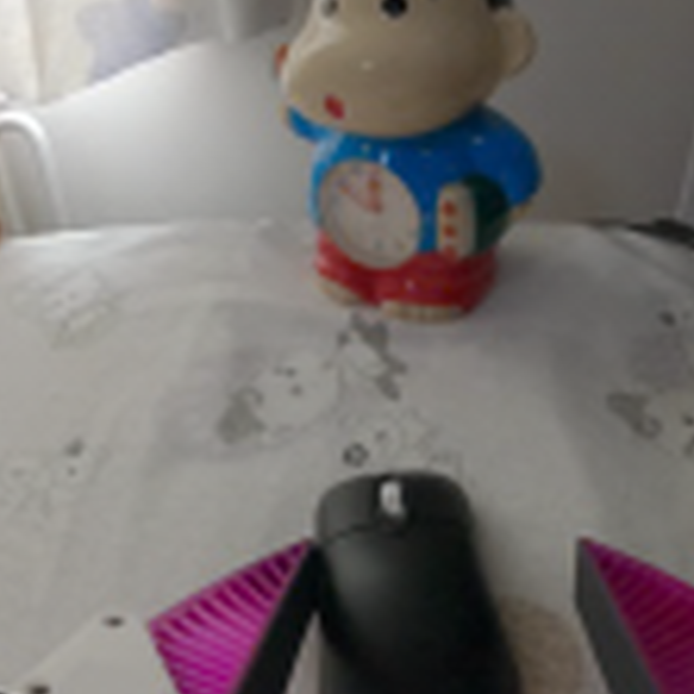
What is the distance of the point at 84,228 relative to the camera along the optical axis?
0.74 m

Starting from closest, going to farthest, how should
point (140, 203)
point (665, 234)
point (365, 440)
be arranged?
point (365, 440) < point (665, 234) < point (140, 203)

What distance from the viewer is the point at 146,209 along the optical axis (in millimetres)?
713

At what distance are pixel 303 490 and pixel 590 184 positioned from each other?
0.51 m

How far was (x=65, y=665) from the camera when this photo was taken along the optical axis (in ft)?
0.27

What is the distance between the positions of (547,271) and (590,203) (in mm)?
301

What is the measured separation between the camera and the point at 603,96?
0.50m

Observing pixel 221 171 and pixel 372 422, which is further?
pixel 221 171

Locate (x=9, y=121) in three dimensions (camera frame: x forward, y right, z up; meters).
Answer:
(0.596, -0.489, 0.300)

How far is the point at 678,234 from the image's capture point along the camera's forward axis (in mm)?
347

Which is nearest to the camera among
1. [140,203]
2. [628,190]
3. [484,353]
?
[484,353]

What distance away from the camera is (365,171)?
0.28 meters

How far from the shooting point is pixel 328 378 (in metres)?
0.29

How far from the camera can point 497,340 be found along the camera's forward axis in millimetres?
302

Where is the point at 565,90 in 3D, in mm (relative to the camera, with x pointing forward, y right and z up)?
(512, 226, 281)

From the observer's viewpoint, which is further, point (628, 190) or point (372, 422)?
point (628, 190)

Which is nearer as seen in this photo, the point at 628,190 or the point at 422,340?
the point at 422,340

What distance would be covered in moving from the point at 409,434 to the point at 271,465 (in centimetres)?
6.7

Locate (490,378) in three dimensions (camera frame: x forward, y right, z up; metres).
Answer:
(0.281, 0.075, -0.017)

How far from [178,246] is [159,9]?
1.046ft

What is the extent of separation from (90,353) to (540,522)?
280 mm

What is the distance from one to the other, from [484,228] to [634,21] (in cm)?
39.4

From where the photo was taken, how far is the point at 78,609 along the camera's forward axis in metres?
0.20
